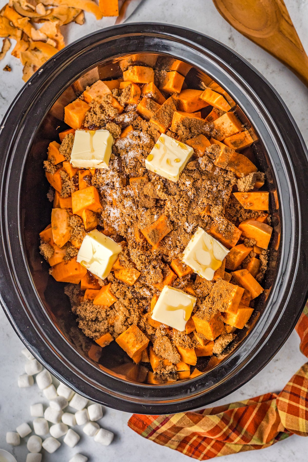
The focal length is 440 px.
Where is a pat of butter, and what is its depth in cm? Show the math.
Position in the image: (204, 254)
Endpoints: (198, 228), (211, 280)
Size in pixels = √((211 - 198)² + (280 - 228)²) = 54 px
Real size ≈ 4.6 cm
Distance from the camera = focal length × real size / size in pixels = 440 × 4.6 / 54 = 37.5 cm
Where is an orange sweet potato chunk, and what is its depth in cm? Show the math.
Position in the image: (60, 226)
Endpoints: (59, 208), (62, 247)
Size in pixels = √((62 - 59)² + (247 - 208)²) = 39 px
Real size ≈ 3.4 cm
Distance from the camera = focal length × real size / size in pixels = 440 × 3.4 / 39 = 38.4 cm
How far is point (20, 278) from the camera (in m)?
0.388
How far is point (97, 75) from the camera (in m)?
0.409
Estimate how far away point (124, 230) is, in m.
0.393
